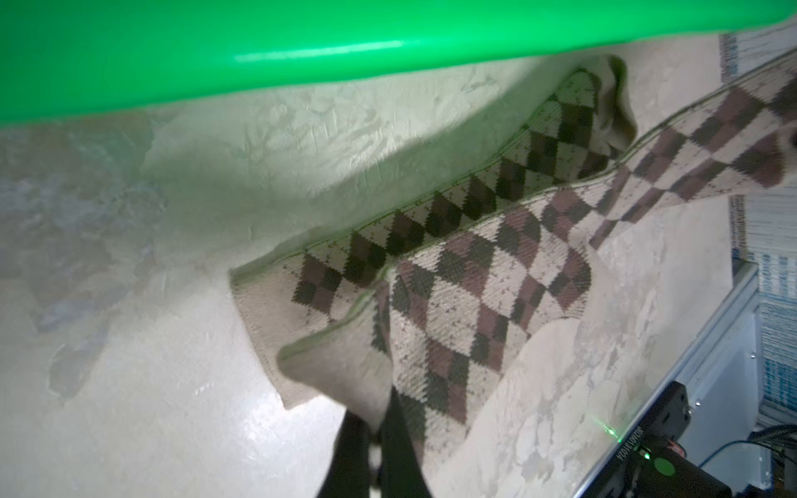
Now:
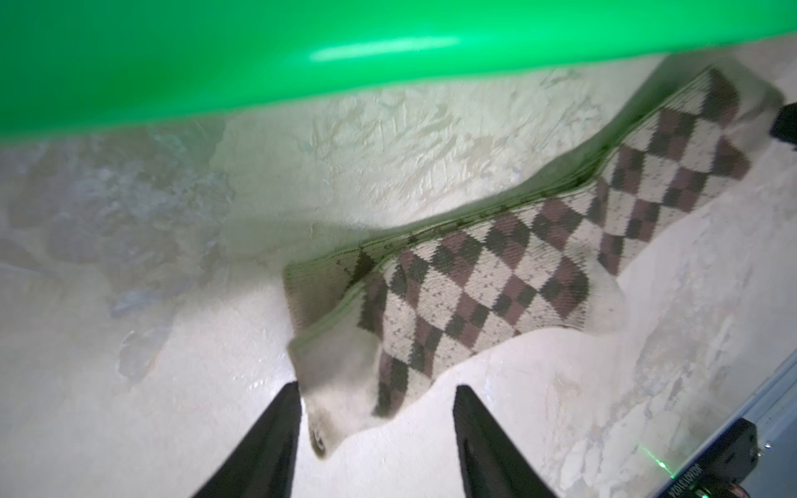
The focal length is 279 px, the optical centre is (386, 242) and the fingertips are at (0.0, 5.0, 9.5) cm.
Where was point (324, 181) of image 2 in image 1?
[259, 185]
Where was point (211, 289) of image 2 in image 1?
[148, 296]
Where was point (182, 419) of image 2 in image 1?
[123, 431]
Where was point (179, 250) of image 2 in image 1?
[111, 259]
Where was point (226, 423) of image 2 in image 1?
[173, 431]
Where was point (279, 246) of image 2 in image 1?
[217, 249]
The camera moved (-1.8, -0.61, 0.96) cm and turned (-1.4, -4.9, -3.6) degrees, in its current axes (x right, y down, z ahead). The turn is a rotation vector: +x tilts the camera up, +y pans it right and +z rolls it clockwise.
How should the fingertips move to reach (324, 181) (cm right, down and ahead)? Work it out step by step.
In image 1: (259, 185)
Lens distortion: small
Corrected for the turn = (259, 185) rotated by (1.4, 4.9, 3.6) degrees = (290, 173)
Parallax in x = 290 - 324 = -34 px
Pixels from centre = 290 - 386 = -96 px
Depth = (focal length * move right - pixels from centre * move ahead) / parallax = (279 * (-1.8) - (-96) * 0.96) / (-34) = (-502.2 - (-92.16)) / (-34) = -410.04 / (-34) = 12.1 cm
Right of the camera = (x - centre x) * depth / focal length = (324 - 386) * 12.1 / 279 = -2.7 cm
Down from the camera = (y - centre y) * depth / focal length = (181 - 242) * 12.1 / 279 = -2.6 cm
From the fingertips = (right, down, depth) - fingertips = (-2.7, -2.6, 12.1) - (0.0, 5.0, 9.5) = (-2.7, -7.6, 2.6) cm
Between the fingers? no
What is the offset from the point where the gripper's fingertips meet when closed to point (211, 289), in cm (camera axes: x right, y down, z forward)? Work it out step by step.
In image 1: (148, 296)
Lens distortion: small
Corrected for the turn = (148, 296) rotated by (1.4, 4.9, 3.6) degrees = (185, 272)
Parallax in x = 185 - 211 = -26 px
Pixels from centre = 185 - 386 = -201 px
Depth = (focal length * move right - pixels from centre * move ahead) / parallax = (279 * (-1.8) - (-201) * 0.96) / (-26) = (-502.2 - (-192.96)) / (-26) = -309.24 / (-26) = 11.9 cm
Right of the camera = (x - centre x) * depth / focal length = (211 - 386) * 11.9 / 279 = -7.5 cm
Down from the camera = (y - centre y) * depth / focal length = (289 - 242) * 11.9 / 279 = 2.0 cm
From the fingertips = (right, down, depth) - fingertips = (-7.5, 2.0, 11.9) - (0.0, 5.0, 9.5) = (-7.5, -3.0, 2.4) cm
Between the fingers? no
